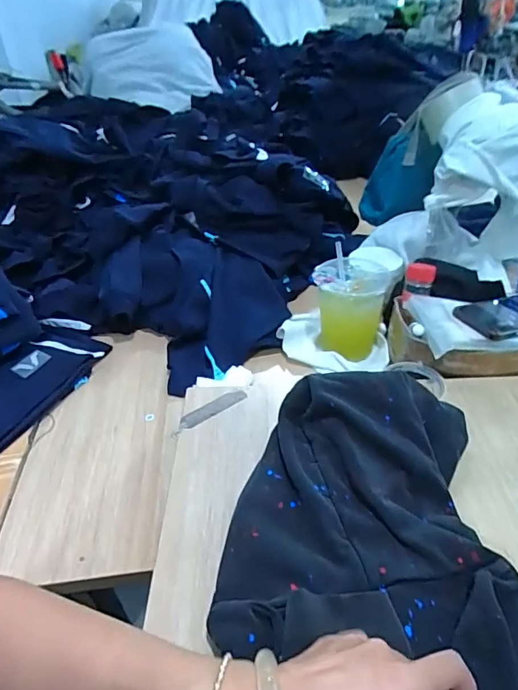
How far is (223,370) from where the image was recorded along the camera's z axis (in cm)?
72.9

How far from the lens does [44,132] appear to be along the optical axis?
40.11 inches

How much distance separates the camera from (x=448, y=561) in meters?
0.43

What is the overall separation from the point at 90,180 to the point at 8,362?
1.772 feet

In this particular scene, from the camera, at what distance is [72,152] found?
104.2 centimetres

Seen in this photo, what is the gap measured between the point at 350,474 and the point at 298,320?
1.230 feet

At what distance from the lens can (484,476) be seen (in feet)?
1.68

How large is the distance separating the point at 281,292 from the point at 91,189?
53.0 centimetres

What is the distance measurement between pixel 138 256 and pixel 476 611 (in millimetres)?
735

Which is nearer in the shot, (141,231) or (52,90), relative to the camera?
(141,231)

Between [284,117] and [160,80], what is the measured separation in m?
0.54

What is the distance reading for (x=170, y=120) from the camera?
3.699ft

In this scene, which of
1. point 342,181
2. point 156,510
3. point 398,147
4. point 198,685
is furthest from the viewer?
point 342,181

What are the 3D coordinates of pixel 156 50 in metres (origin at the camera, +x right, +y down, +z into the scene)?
(-0.399, -1.144, 1.718)

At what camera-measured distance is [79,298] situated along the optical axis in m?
0.82

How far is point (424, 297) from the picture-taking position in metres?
0.66

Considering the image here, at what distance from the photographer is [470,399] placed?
0.61m

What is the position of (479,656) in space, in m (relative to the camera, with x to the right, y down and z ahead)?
(0.162, 0.228, 0.342)

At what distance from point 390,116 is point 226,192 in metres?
0.66

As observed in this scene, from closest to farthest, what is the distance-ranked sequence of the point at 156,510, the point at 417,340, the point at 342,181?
the point at 156,510, the point at 417,340, the point at 342,181

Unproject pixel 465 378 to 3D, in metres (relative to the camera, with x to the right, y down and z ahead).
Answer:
(0.291, 0.047, 0.641)

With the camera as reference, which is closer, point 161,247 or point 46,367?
point 46,367
